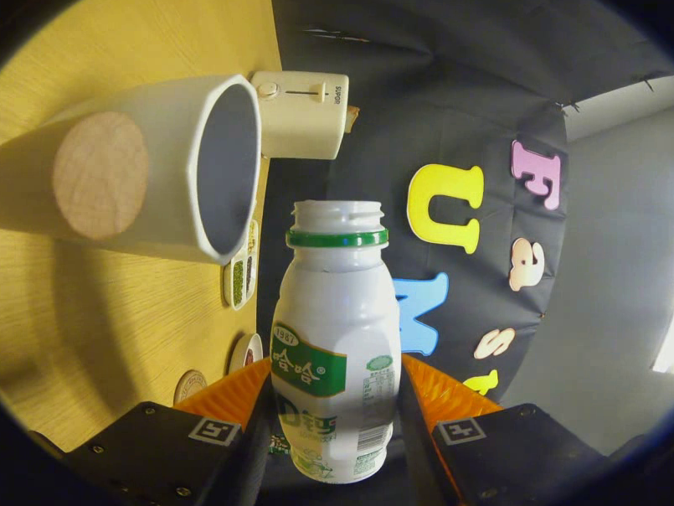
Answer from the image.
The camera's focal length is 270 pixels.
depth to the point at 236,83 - 77 mm
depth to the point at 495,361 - 966 mm
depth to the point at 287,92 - 348 mm
